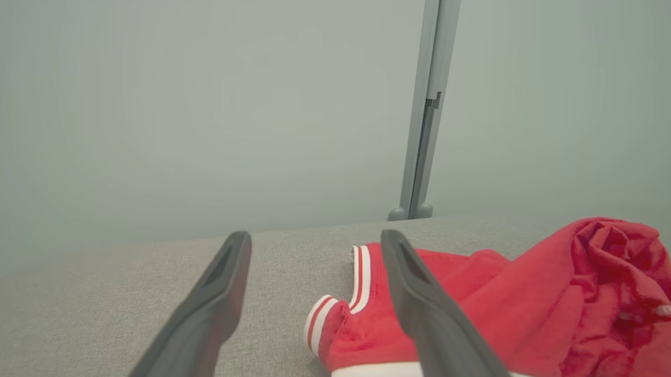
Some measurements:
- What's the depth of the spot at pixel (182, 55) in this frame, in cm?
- 57.1cm.
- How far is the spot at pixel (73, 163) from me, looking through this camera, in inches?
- 23.1in.
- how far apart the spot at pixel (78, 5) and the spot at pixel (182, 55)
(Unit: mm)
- 166mm.
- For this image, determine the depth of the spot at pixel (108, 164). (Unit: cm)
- 60.5cm.
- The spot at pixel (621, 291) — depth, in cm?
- 23.8cm.
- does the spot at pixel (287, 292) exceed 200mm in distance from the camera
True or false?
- True.
